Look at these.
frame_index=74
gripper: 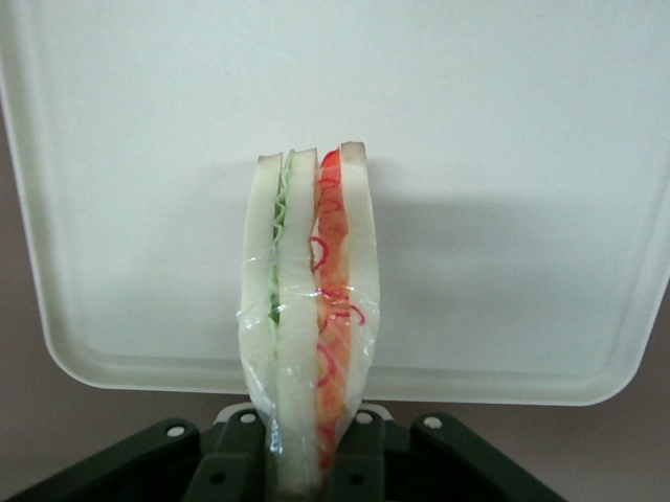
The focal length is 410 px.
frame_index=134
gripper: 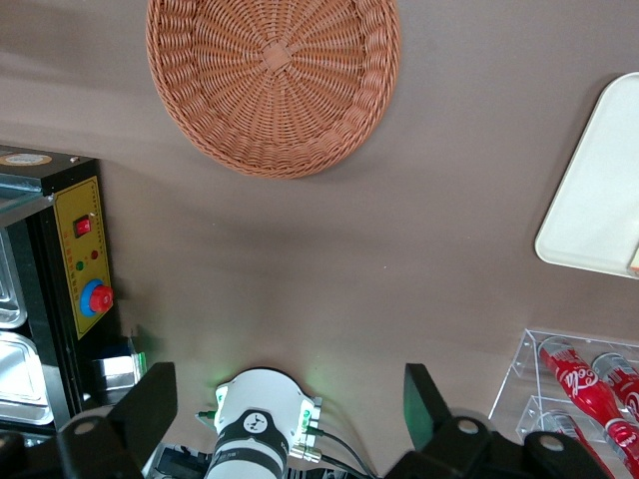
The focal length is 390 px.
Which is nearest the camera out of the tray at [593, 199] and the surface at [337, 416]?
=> the tray at [593, 199]
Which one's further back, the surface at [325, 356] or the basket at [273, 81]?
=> the surface at [325, 356]
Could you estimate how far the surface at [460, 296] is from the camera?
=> ~623 millimetres
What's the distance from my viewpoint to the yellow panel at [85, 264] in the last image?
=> ~563 millimetres
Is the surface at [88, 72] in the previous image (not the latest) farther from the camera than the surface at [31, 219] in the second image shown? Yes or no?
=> no
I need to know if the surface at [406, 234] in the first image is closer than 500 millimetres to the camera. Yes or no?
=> yes
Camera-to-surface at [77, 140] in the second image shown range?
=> ~559 millimetres
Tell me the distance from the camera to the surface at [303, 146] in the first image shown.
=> ~224 millimetres
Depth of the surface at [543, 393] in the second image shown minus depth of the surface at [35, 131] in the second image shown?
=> ~103 millimetres
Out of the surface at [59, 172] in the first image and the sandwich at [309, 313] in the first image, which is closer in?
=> the sandwich at [309, 313] in the first image
